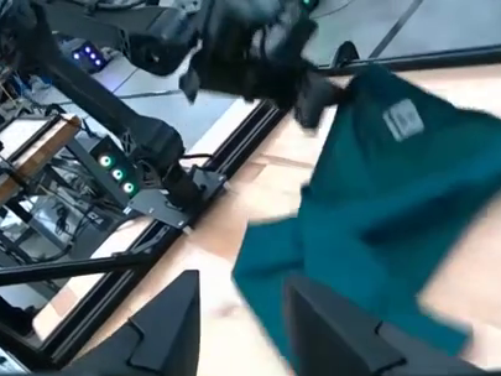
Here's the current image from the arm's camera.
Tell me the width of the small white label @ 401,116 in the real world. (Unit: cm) Best guess: 4.0 cm.
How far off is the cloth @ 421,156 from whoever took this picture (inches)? 19.6 in.
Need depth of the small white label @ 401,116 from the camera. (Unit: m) 0.505 m.
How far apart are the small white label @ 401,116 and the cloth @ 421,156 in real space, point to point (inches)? It comes to 2.2 in.
